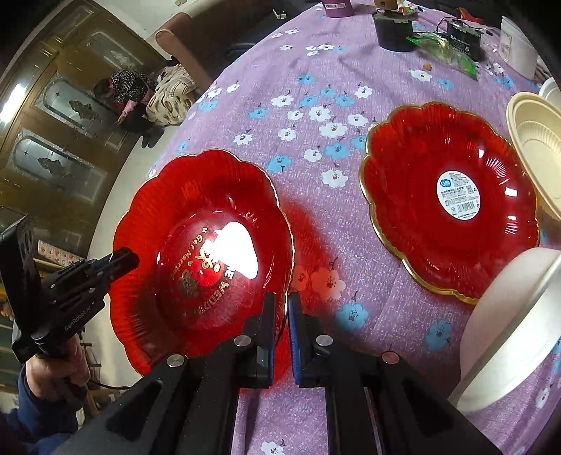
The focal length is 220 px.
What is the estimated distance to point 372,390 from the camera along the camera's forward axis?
6.1 centimetres

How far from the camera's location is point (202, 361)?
69 mm

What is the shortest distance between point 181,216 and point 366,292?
0.185 metres

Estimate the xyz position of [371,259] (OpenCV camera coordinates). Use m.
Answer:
(0.073, 0.014, 0.153)

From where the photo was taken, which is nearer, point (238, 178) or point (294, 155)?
point (238, 178)

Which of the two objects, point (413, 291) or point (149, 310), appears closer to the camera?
point (413, 291)

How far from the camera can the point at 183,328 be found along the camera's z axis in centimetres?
18.0

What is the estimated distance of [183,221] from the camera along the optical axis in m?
0.204

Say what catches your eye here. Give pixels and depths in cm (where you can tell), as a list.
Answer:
- lettered red plate [203,252]: 19.1 cm
- labelled red plate [452,203]: 12.7 cm
- dark pot [392,31]

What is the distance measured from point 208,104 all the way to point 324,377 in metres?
0.366

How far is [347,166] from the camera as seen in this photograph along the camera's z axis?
0.586ft

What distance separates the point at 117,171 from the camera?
2.145m

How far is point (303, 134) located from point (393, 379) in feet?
0.718

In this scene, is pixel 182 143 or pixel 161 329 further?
pixel 182 143

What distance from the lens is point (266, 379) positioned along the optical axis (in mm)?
66

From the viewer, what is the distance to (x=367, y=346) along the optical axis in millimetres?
137

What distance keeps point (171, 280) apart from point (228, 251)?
7.4 cm

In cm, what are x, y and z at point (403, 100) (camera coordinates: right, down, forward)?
(13.9, -15.5, 16.7)
